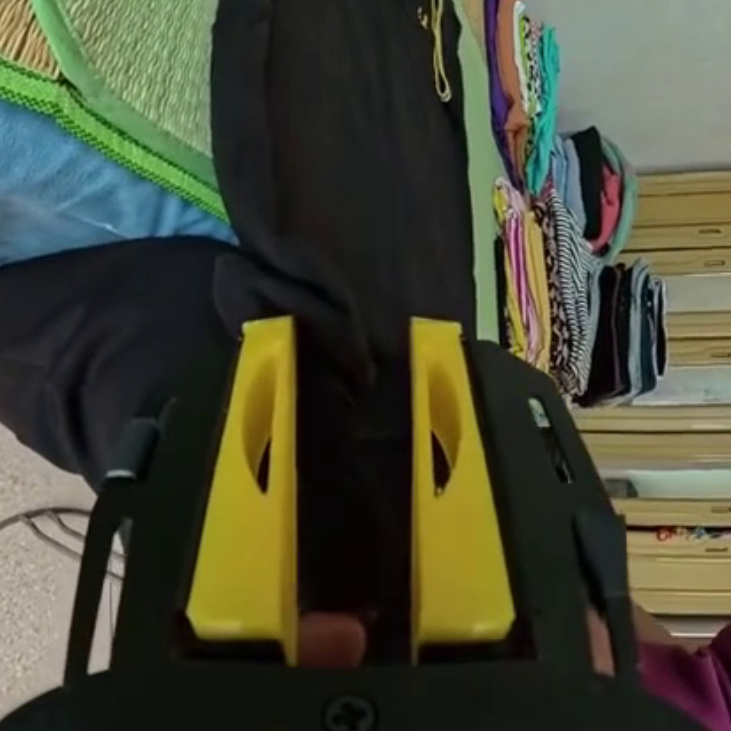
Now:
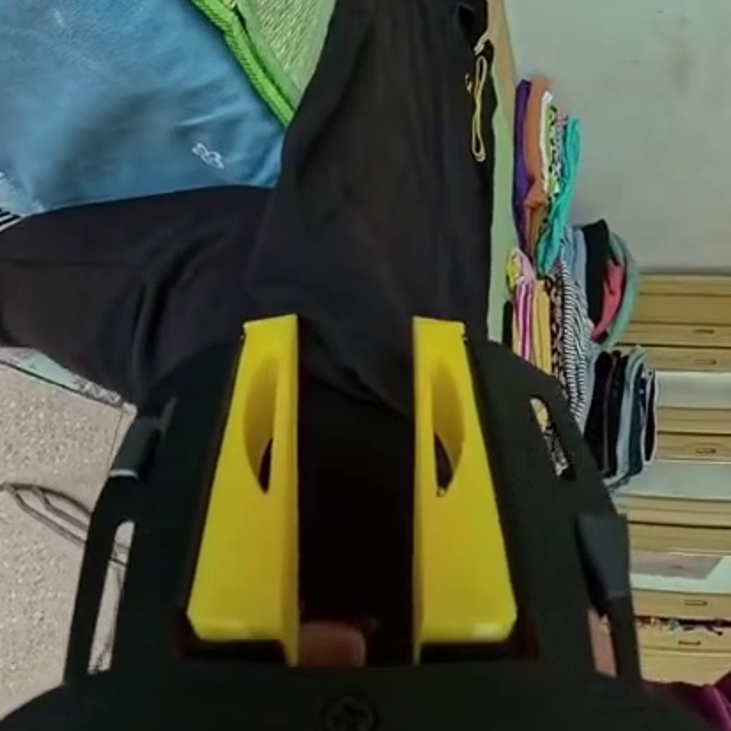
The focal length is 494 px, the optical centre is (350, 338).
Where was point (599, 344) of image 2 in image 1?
[601, 257]
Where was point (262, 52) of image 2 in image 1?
[112, 113]
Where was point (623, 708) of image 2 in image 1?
on the gripper
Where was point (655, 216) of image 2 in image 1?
[649, 116]
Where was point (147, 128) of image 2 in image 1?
[25, 213]
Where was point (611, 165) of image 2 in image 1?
[596, 68]
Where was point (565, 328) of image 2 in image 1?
[561, 260]
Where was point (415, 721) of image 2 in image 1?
on the gripper
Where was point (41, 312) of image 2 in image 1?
out of view
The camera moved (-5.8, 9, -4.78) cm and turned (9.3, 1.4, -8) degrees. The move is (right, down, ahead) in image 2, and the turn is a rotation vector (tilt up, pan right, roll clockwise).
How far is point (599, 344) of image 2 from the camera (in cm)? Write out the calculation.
Match in image 1: (601, 257)
Lens distortion: too large to triangulate
Estimated depth ~ 190.6 cm
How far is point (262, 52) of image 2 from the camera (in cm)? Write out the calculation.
Match in image 1: (112, 113)
Lens distortion: too large to triangulate
Estimated depth ~ 28.9 cm
